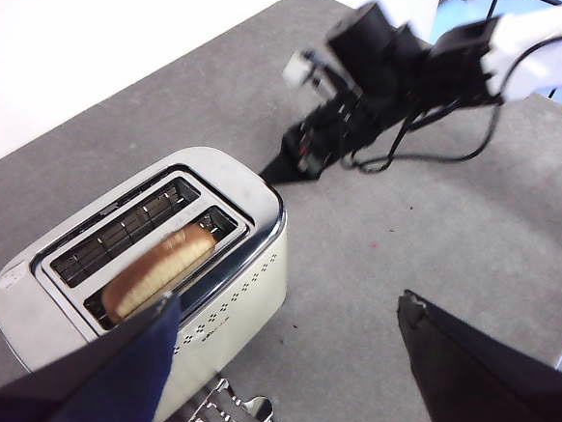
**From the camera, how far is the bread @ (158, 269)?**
The camera is 34.3 cm from the bread @ (158, 269).

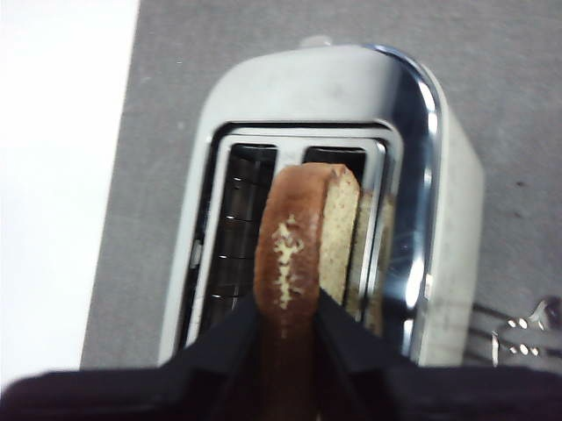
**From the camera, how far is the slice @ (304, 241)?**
The camera is 9.6 cm from the slice @ (304, 241).

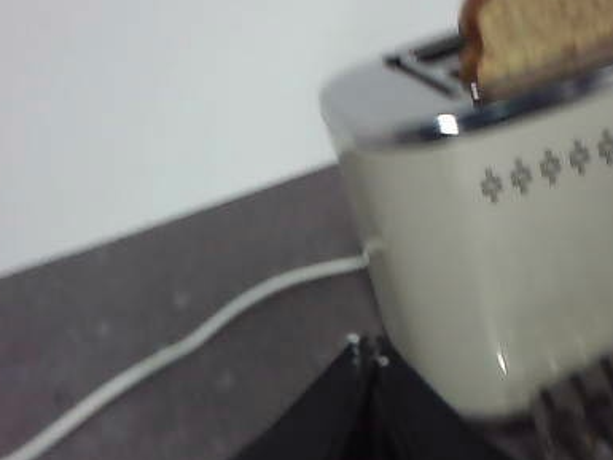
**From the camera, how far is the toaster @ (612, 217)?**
The camera is 31.0 cm from the toaster @ (612, 217).

